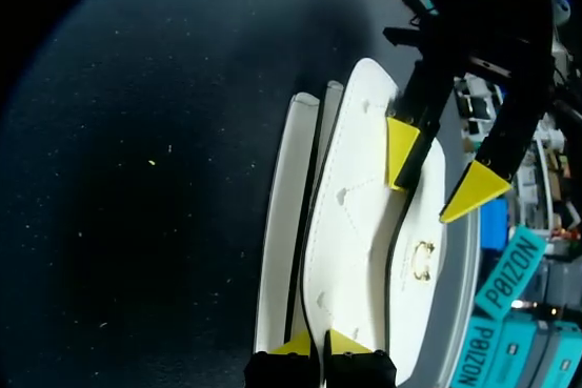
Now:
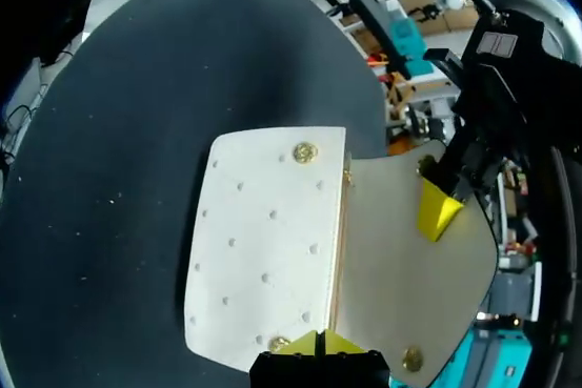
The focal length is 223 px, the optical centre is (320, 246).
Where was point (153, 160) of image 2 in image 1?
[236, 93]
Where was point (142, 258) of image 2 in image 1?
[224, 271]
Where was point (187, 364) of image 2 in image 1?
out of view
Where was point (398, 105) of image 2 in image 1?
hidden
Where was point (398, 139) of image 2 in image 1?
hidden
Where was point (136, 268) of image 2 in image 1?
[212, 293]
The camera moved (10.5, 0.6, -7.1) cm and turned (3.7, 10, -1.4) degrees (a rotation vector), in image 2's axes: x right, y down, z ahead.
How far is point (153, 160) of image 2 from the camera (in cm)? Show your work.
In image 1: (236, 93)
Lens distortion: too large to triangulate
Estimated depth ≈ 16.2 cm
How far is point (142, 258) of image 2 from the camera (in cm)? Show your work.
In image 1: (224, 271)
Lens distortion: too large to triangulate
Estimated depth ≈ 16.2 cm
